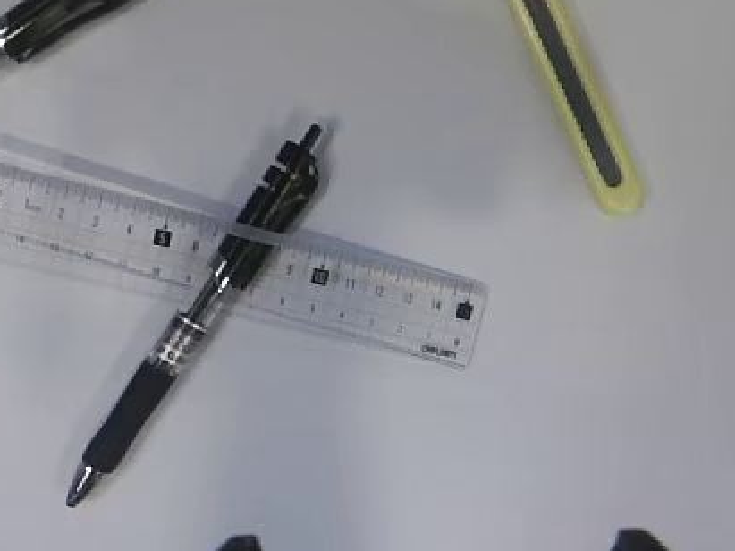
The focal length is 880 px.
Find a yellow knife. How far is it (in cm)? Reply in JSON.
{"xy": [571, 86], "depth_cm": 28.6}
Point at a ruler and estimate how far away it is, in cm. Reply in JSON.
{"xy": [224, 254], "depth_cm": 28.1}
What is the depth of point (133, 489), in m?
0.30
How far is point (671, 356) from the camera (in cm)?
30.3
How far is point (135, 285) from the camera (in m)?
0.29
